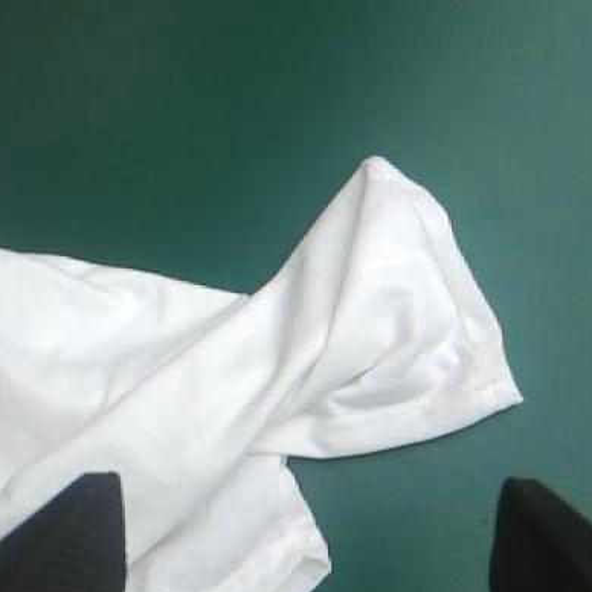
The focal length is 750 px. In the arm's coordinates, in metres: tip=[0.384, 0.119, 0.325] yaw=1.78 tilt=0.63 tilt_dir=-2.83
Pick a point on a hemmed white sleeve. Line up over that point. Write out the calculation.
Hemmed white sleeve: at (426, 345)
Where the gripper would land: (338, 535)
Offset right in the image ≈ 0.043 m
Offset up in the image ≈ 0.090 m
Image right, in the arm's axes = (cos(yaw), sin(yaw)) = (cos(1.78), sin(1.78)) = (-0.208, 0.978)
Image up, in the arm's axes = (-sin(yaw), cos(yaw)) = (-0.978, -0.208)
Move = offset right * image right + offset up * image up = 0.043 * (-0.208, 0.978) + 0.090 * (-0.978, -0.208) = (-0.097, 0.023) m
Goal = tip + move = (0.384, 0.119) + (-0.097, 0.023) = (0.287, 0.142) m
Distance to move = sqrt((-0.097)^2 + 0.023^2) = 0.100 m
Lined up before moving (within 0.02 m)? 0.100 >= 0.02, so no
